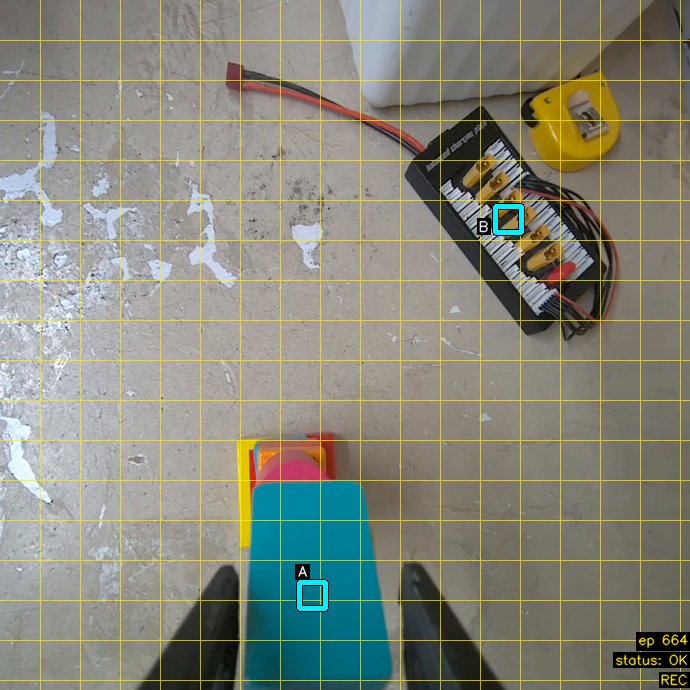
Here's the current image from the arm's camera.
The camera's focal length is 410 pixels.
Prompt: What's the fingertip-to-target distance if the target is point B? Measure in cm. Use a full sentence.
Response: Distance from the claw tips to point B is estimated at 27 centimeters.

